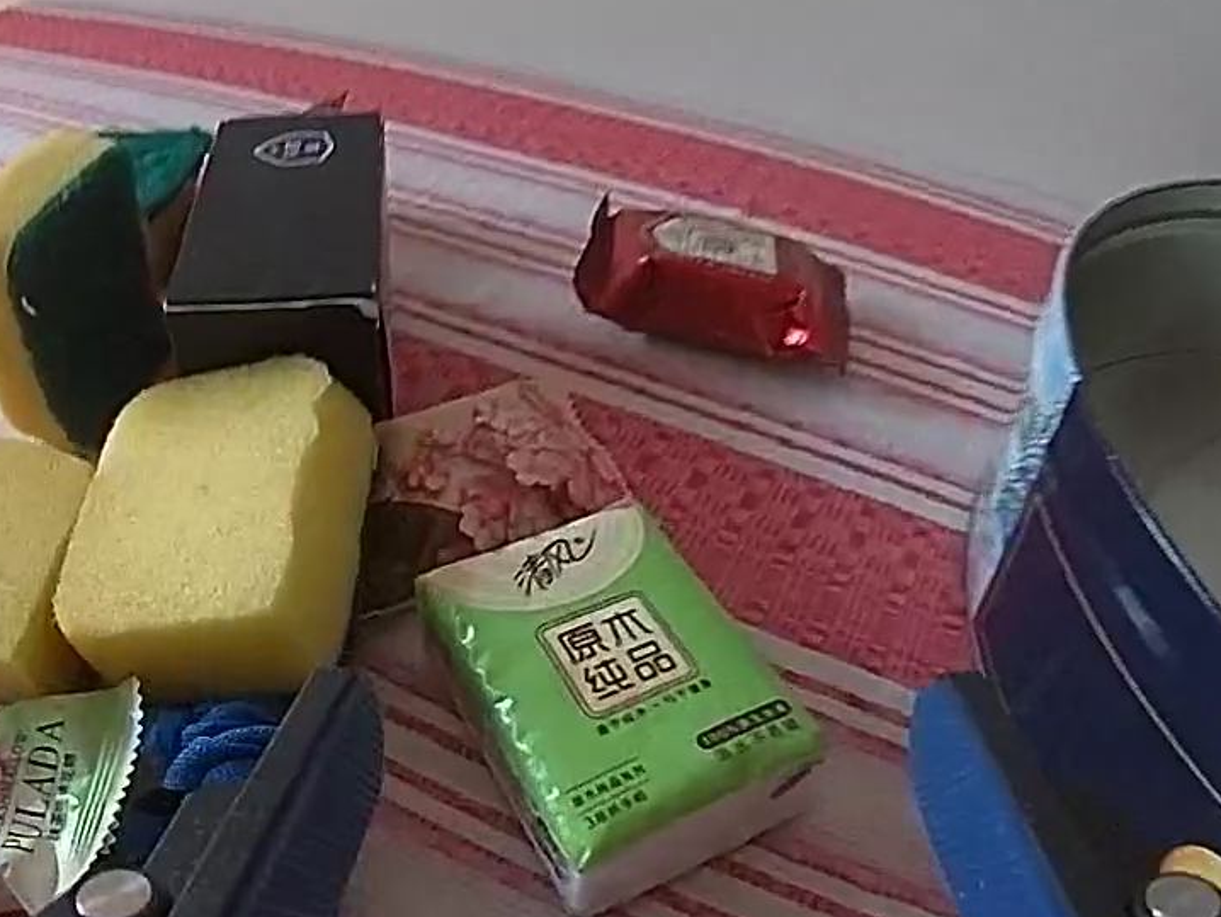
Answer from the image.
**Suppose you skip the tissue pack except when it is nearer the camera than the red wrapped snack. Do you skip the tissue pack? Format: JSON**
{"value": "no"}

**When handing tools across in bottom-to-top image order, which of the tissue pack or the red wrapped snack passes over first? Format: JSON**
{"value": "the tissue pack"}

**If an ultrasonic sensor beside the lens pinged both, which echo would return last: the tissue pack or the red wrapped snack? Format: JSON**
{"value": "the red wrapped snack"}

